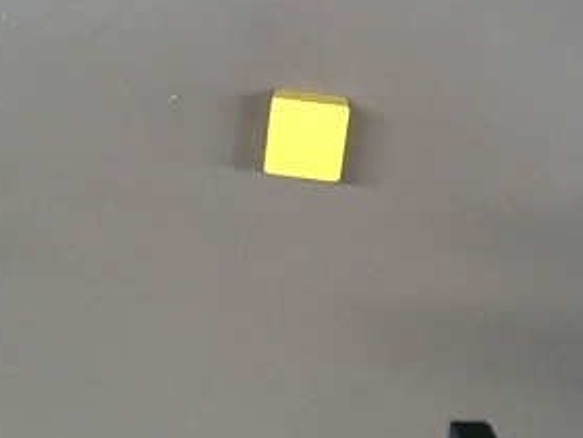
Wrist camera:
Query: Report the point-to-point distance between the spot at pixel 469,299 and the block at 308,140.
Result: 17.5 centimeters.
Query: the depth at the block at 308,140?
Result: 51.7 centimeters.
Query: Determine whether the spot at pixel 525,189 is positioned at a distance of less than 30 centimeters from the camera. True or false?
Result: False.
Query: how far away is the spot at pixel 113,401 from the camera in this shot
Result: 62.3 centimeters.
